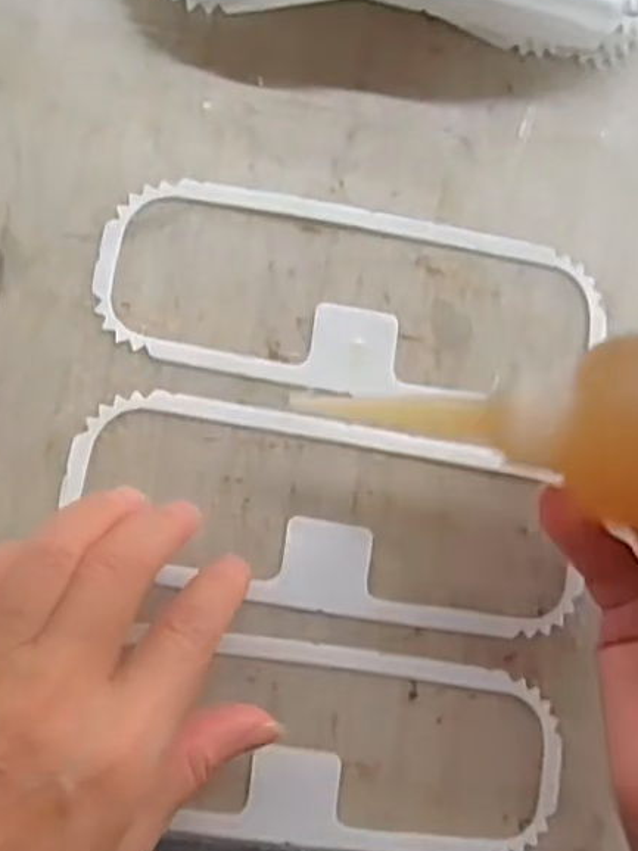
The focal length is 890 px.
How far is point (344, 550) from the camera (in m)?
0.321
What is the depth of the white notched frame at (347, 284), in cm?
33.0
